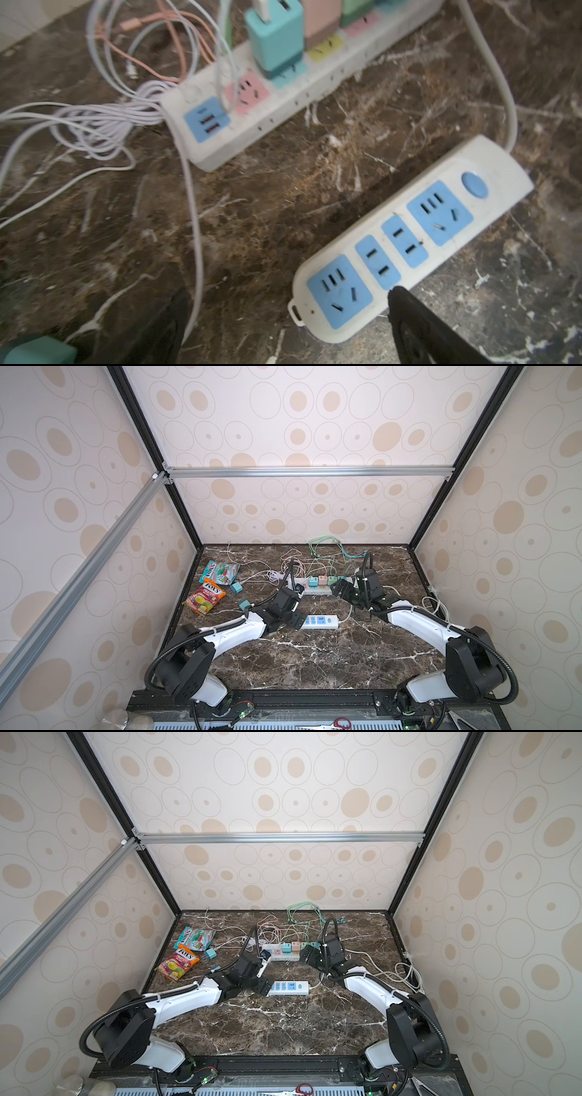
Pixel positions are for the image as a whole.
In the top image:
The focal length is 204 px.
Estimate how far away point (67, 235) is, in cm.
19.9
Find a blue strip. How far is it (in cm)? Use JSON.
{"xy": [406, 239], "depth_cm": 14.4}
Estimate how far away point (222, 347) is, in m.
0.16
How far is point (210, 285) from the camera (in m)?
0.18
